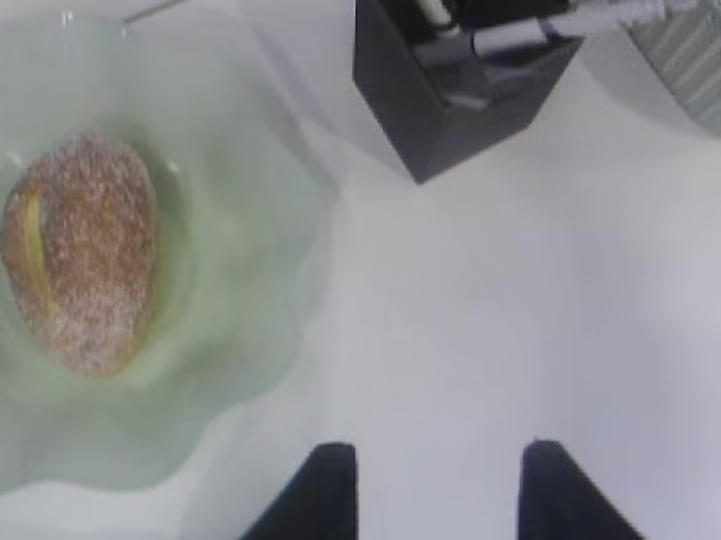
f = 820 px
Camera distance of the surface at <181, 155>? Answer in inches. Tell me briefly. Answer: The depth at the surface at <181, 155> is 16.7 inches.
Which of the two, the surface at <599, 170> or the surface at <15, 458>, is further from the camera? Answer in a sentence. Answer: Of the two, the surface at <599, 170> and the surface at <15, 458>, the farther is the surface at <599, 170>.
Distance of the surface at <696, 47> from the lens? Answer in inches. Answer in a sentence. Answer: The distance from the camera to the surface at <696, 47> is 15.5 inches.
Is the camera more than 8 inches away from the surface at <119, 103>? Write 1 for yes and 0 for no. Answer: 1
